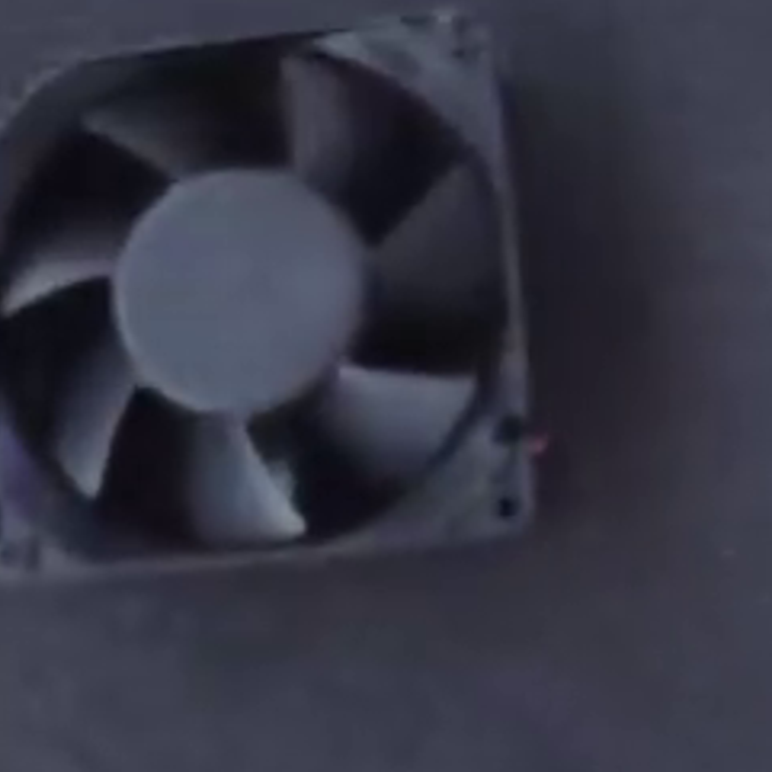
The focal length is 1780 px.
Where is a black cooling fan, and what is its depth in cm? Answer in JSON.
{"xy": [257, 312], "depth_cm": 29.9}
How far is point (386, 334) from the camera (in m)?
0.301
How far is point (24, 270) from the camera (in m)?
0.305
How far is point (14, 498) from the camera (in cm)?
31.4
